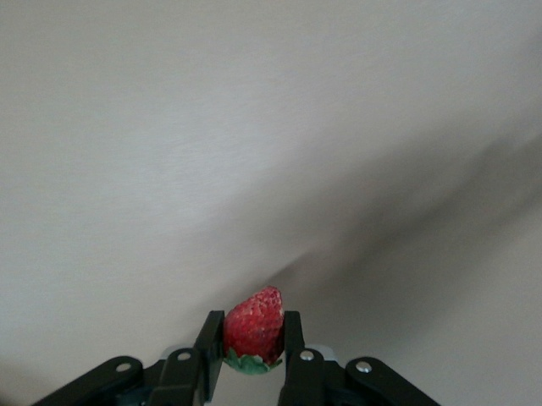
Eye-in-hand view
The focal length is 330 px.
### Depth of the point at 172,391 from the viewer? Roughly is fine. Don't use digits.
Nine centimetres.

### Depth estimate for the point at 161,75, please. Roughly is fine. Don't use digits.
Twenty-one centimetres.

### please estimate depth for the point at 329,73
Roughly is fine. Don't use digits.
Twenty-one centimetres.

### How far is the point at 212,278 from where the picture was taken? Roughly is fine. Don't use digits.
Twenty-two centimetres.

